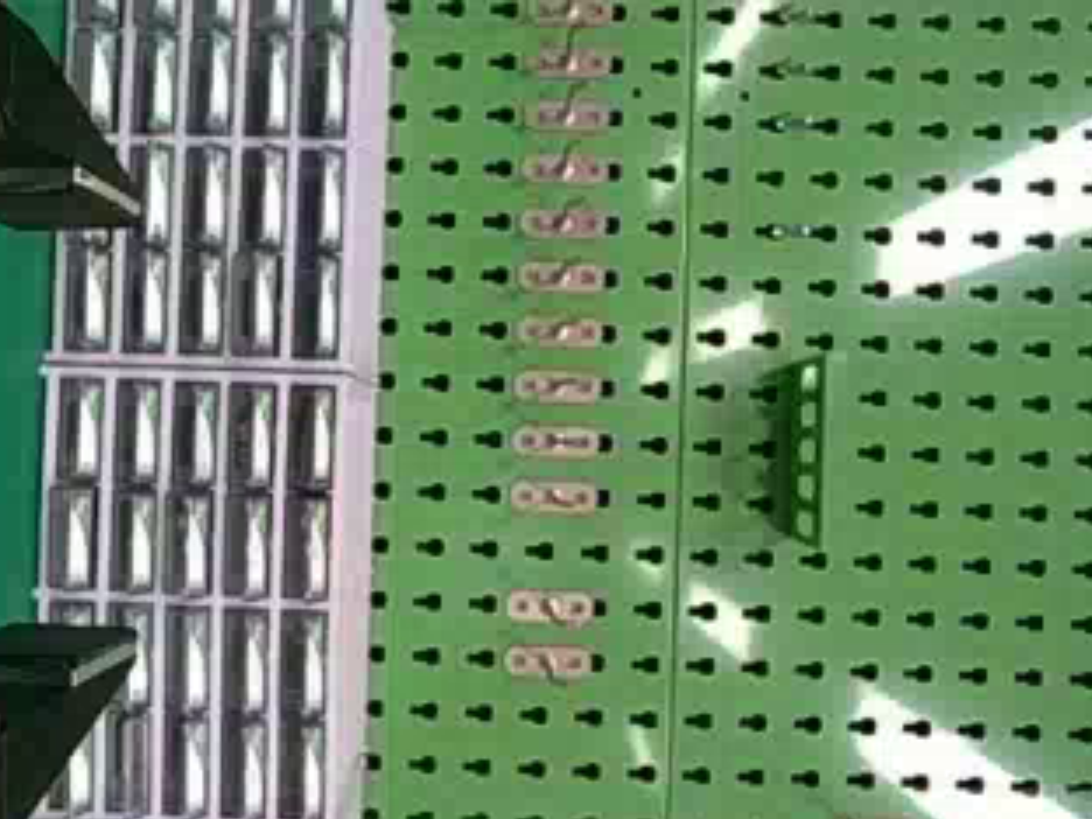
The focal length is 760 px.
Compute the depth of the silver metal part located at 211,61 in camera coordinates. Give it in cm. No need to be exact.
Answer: about 54 centimetres
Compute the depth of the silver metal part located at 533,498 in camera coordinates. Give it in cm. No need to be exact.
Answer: about 68 centimetres
